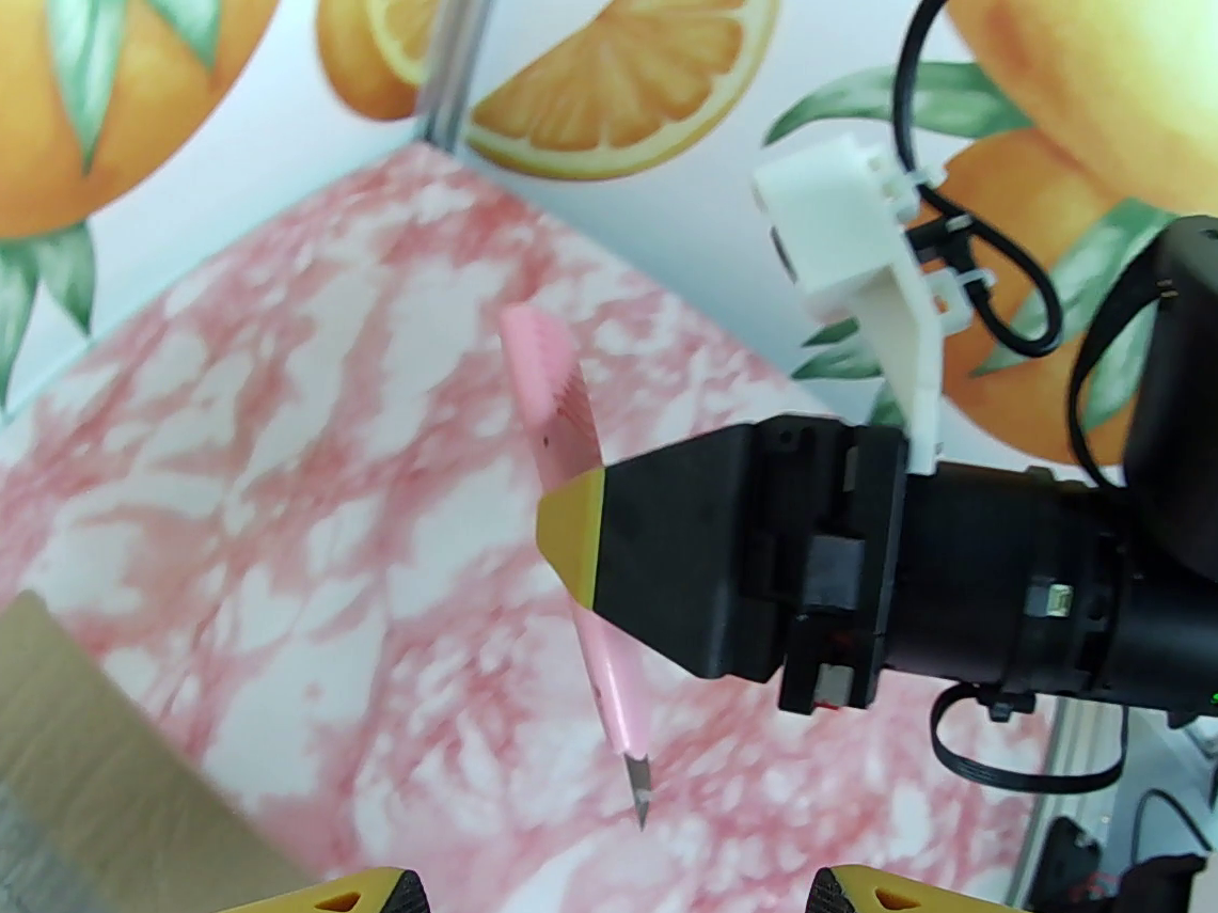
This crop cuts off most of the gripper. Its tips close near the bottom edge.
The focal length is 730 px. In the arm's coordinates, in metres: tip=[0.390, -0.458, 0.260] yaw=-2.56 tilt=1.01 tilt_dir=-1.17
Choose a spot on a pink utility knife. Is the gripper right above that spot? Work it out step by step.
Pink utility knife: at (536, 345)
Going straight down, the gripper lands at: (431, 899)
Gap right in the picture ≈ 0.004 m
Gap up in the picture ≈ 0.157 m
Picture right, in the arm's axes = (cos(yaw), sin(yaw)) = (cos(-2.56), sin(-2.56)) = (-0.836, -0.549)
Picture up, in the arm's axes = (-sin(yaw), cos(yaw)) = (0.549, -0.836)
Move = gap right × picture right + gap up × picture up = 0.004 × (-0.836, -0.549) + 0.157 × (0.549, -0.836) = (0.083, -0.133) m
Goal = tip + move = (0.390, -0.458) + (0.083, -0.133) = (0.473, -0.591) m
Length of the move = √(0.083² + (-0.133)²) = 0.157 m
Lined up (within 0.02 m)? 0.157 ≥ 0.02, so no
